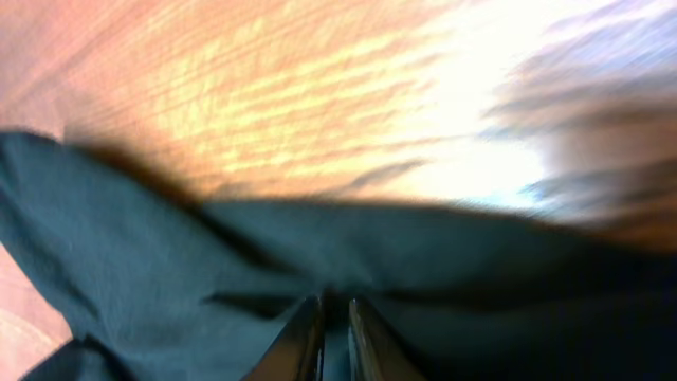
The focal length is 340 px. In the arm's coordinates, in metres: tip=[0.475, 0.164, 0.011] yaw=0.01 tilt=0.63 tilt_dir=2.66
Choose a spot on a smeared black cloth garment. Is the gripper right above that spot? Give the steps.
Smeared black cloth garment: at (511, 301)
Spot straight below the gripper: (364, 292)
Offset right in the image ≈ 0.041 m
Offset up in the image ≈ 0.009 m (measured in the arm's xy plane; from this camera angle, the point appears below the landing spot)
Image right, in the arm's axes = (cos(yaw), sin(yaw)) = (cos(0.01), sin(0.01)) = (1.000, 0.010)
Image up, in the arm's axes = (-sin(yaw), cos(yaw)) = (-0.010, 1.000)
Move = offset right · image right + offset up · image up = 0.041 · (1.000, 0.010) + 0.009 · (-0.010, 1.000) = (0.041, 0.009) m
Target = tip + move = (0.475, 0.164) + (0.041, 0.009) = (0.516, 0.173) m
Length of the move = √(0.041² + 0.009²) = 0.042 m
Lined up (within 0.02 m)? 0.042 ≥ 0.02, so no
